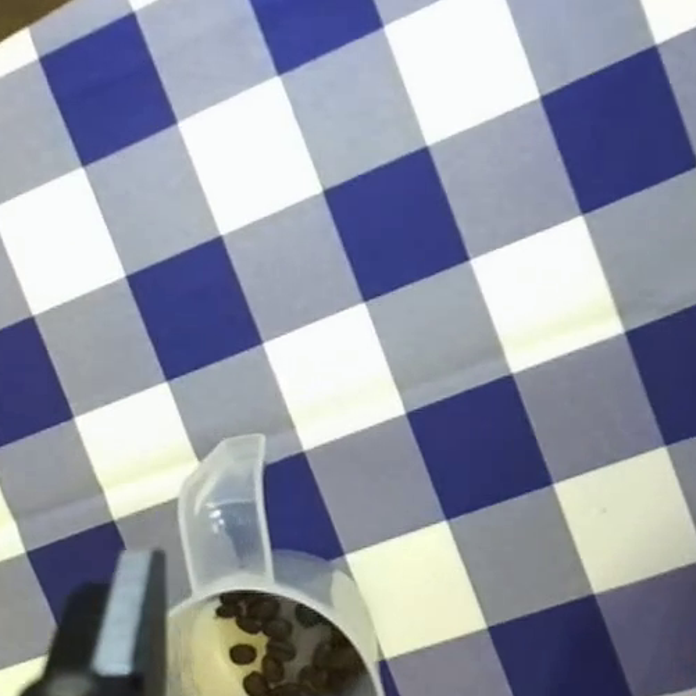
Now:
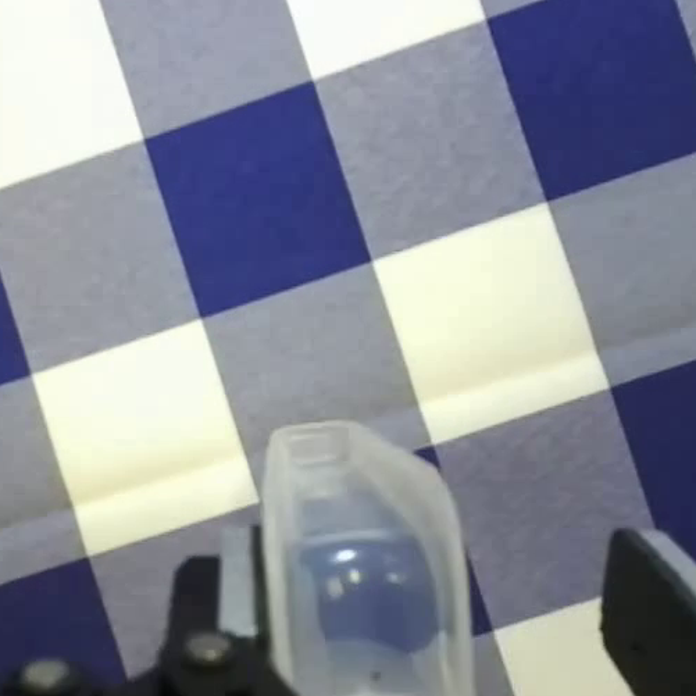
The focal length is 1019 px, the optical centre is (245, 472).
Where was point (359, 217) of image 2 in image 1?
[253, 316]
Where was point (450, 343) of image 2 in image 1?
[311, 390]
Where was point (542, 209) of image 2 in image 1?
[362, 306]
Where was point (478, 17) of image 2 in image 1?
[318, 190]
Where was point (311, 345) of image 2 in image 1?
[231, 394]
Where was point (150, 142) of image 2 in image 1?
[129, 277]
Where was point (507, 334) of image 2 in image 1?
[344, 382]
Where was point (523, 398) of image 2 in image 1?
[355, 420]
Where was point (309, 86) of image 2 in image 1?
[219, 239]
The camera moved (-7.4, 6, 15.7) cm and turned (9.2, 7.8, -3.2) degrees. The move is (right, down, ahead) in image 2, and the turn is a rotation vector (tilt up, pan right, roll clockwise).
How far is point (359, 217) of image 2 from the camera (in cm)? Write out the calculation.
In image 1: (253, 316)
Lens distortion: small
Without the rotation = (253, 316) rotated by (-9.2, -7.8, 3.2) degrees = (118, 477)
Parallax in y = 477 - 217 = 260 px
Pixels from centre = 477 - 472 = 5 px
Depth = (focal length × move down - pixels from centre × move ahead) / parallax = (1019 × 6 - 5 × 15.7) / 260 = (6114 - 78.5) / 260 = 6035.5 / 260 = 23.2 cm
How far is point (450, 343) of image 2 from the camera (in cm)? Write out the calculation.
In image 1: (311, 390)
Lens distortion: small
Without the rotation = (311, 390) rotated by (-9.2, -7.8, 3.2) degrees = (172, 554)
Parallax in x = 172 - 450 = -278 px
Pixels from centre = 172 - 245 = -73 px
Depth = (focal length × move right - pixels from centre × move ahead) / parallax = (1019 × (-7.4) - (-73) × 15.7) / (-278) = (-7540.6 - (-1146.1)) / (-278) = -6394.5 / (-278) = 23.0 cm
